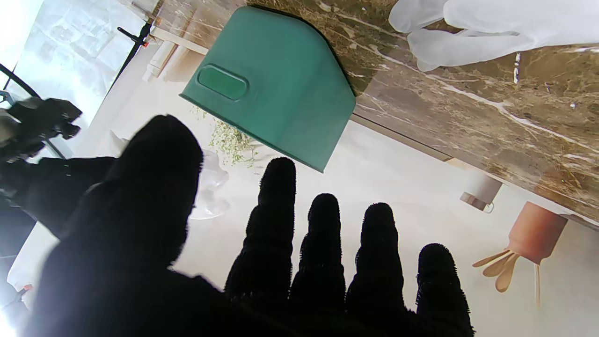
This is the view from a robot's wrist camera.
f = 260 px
Query: Is the container more than 6.2 cm in width?
Result: yes
Query: Which is closer to where the photo was taken from, the container or the glove?
Result: the glove
